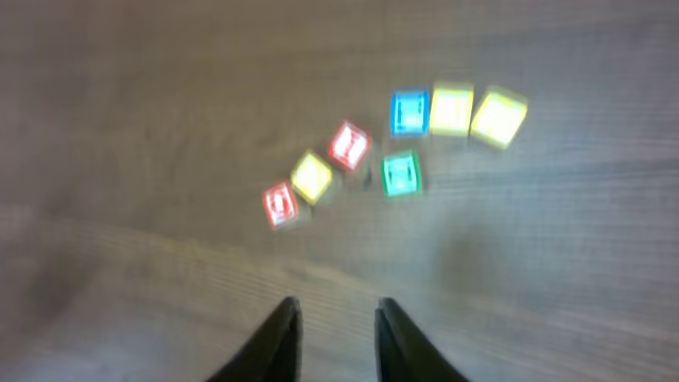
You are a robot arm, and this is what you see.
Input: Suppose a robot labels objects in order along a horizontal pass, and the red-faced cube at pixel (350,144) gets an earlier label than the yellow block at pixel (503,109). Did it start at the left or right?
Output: left
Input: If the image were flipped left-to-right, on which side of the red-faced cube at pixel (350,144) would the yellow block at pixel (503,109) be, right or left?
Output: left
